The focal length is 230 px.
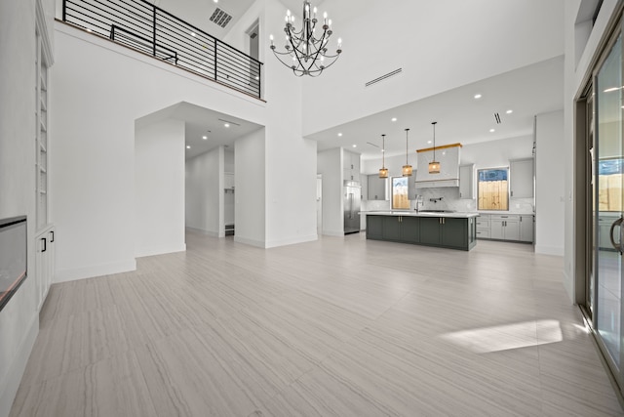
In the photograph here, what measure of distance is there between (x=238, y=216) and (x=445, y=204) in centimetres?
741

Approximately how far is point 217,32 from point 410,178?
28.9 feet

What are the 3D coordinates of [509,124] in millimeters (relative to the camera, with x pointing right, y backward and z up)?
(5207, -6188, 2211)

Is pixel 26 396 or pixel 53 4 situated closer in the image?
pixel 26 396

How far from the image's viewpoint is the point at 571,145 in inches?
107

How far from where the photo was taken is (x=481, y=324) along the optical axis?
85.4 inches

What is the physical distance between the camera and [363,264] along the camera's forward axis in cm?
443

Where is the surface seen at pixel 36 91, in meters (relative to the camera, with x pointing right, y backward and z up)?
(-2.85, -2.43, 1.21)

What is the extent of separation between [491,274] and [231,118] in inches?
240

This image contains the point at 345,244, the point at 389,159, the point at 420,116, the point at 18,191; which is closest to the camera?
the point at 18,191

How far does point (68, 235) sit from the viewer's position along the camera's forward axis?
3.50 meters

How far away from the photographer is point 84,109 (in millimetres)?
3609

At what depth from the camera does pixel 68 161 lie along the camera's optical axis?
3486 mm

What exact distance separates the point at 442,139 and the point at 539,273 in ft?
16.4

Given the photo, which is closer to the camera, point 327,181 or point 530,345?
point 530,345

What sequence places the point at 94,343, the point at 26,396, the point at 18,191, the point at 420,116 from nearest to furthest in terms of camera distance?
the point at 26,396 < the point at 18,191 < the point at 94,343 < the point at 420,116

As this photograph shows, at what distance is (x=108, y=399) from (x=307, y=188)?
251 inches

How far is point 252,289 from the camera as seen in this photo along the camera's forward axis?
3.14 meters

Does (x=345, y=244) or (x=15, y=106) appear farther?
(x=345, y=244)

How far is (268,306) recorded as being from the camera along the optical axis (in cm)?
260

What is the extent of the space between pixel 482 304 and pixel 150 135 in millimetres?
6811

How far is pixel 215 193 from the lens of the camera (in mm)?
8391

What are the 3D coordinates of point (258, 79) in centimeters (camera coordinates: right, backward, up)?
(-144, -636, 349)
